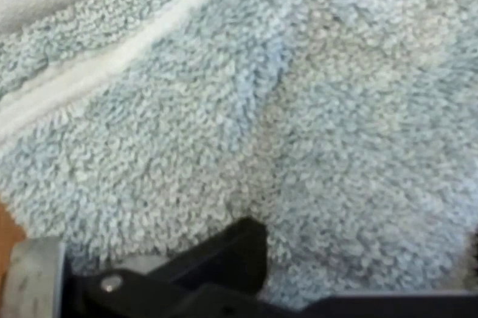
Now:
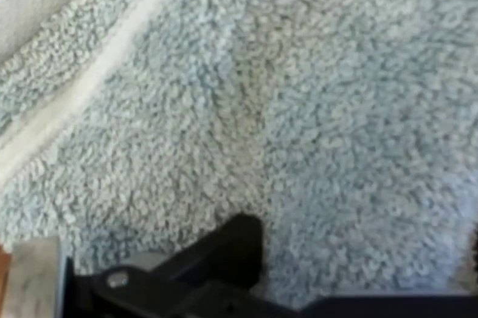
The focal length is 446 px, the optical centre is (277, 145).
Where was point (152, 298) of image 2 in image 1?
on the gripper
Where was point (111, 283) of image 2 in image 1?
on the gripper
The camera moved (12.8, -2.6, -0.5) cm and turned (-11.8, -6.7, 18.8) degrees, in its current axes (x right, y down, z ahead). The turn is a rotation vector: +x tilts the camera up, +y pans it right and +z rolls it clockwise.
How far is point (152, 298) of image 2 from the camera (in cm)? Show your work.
Same point in image 1: it moves with the camera, so can't triangulate
Estimated depth ≈ 8.9 cm
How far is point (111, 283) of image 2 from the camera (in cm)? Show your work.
Same point in image 1: it moves with the camera, so can't triangulate
Estimated depth ≈ 9.5 cm
